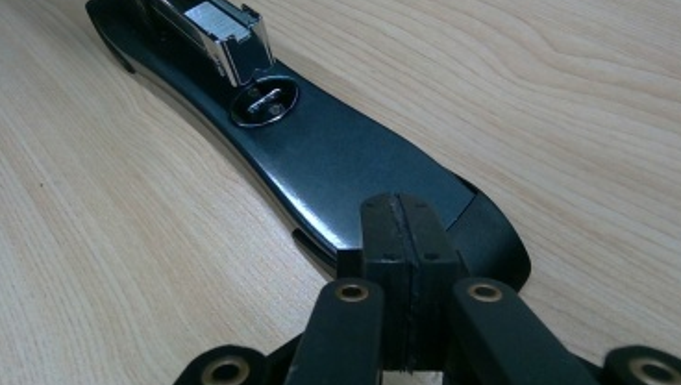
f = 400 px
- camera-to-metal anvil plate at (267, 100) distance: 15.3 cm
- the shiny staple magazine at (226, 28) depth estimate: 13.3 cm
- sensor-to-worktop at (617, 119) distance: 14.8 cm
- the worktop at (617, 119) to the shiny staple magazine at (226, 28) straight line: 14.5 cm
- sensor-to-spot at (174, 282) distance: 13.4 cm
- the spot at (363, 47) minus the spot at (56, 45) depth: -3.3 cm
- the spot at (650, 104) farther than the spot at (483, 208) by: 3.2 cm
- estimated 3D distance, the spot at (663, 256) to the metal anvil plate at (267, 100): 14.1 cm
